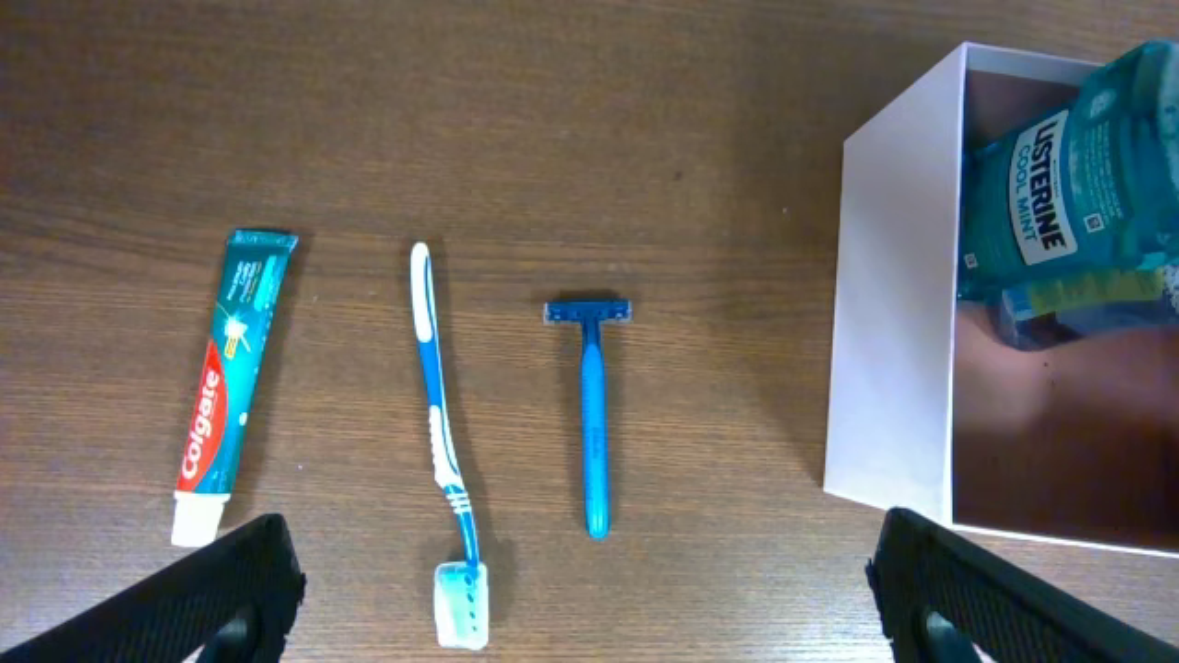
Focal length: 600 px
[request] Which border of the image, right or left, is nearer to the toothpaste tube? Answer in JSON.
[reply] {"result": "left"}
[request] Swinging the camera left or right: which one points it more at the toothpaste tube? Answer in JSON.
[reply] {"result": "left"}
